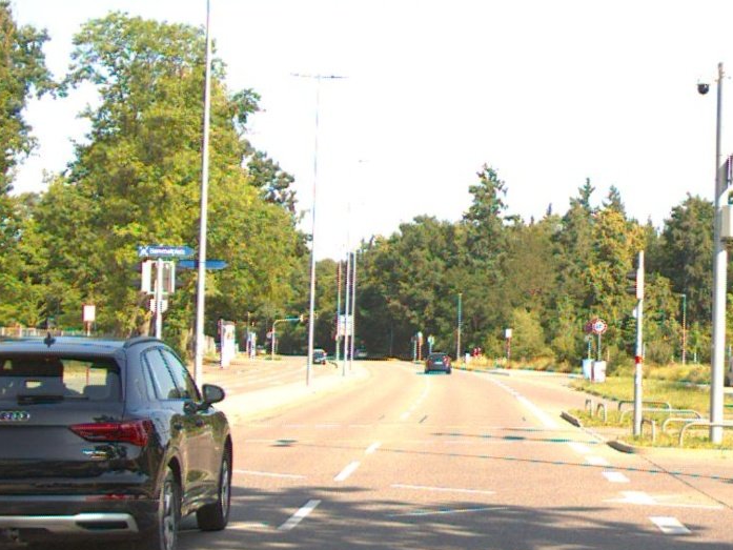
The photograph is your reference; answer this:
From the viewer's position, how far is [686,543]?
44.7ft

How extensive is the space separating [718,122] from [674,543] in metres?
15.4

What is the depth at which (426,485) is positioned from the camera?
1967cm

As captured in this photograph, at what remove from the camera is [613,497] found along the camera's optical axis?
59.2ft

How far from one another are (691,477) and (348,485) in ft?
14.2

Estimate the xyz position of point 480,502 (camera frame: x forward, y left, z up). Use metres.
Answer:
(17.49, -1.17, -2.24)

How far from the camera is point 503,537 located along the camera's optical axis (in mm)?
14005

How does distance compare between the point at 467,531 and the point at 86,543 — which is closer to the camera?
the point at 86,543

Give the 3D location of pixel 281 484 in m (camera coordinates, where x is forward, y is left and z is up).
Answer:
(19.85, 0.98, -2.32)

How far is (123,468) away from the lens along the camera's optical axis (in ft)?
35.6

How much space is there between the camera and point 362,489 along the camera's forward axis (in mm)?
18970

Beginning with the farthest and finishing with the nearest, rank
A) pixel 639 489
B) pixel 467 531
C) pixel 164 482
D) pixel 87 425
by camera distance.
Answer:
1. pixel 639 489
2. pixel 467 531
3. pixel 164 482
4. pixel 87 425

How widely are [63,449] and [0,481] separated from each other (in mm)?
419

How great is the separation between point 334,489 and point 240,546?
5694mm

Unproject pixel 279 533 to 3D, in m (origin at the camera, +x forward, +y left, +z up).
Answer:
(14.26, 0.72, -2.06)

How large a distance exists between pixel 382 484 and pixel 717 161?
35.3ft

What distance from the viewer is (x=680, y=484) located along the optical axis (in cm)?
1991

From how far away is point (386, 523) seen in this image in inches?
600

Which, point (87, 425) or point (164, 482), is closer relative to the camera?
point (87, 425)

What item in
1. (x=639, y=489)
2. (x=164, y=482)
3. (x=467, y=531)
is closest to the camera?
(x=164, y=482)

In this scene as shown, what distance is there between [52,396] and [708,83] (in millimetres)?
19122

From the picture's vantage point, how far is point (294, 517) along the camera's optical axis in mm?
15698
